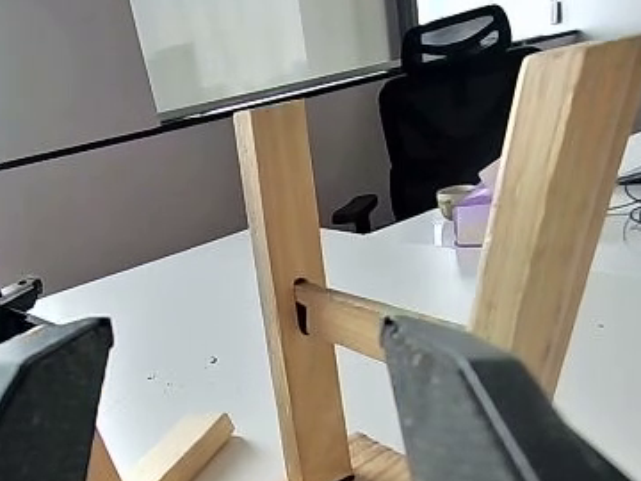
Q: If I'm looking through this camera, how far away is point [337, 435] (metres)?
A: 0.297 metres
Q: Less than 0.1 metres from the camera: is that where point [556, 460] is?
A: yes
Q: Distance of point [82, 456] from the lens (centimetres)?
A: 8.4 centimetres
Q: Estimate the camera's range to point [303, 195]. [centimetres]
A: 29.1 centimetres
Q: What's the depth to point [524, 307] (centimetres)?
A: 17.4 centimetres
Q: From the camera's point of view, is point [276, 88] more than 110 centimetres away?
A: yes
